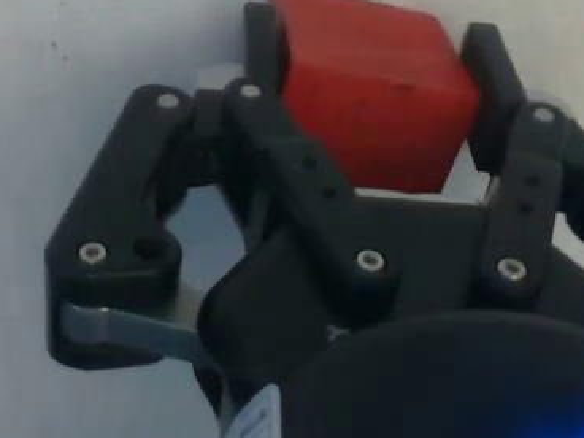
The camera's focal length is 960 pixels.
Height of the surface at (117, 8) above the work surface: 0 millimeters
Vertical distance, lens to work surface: 249 millimeters
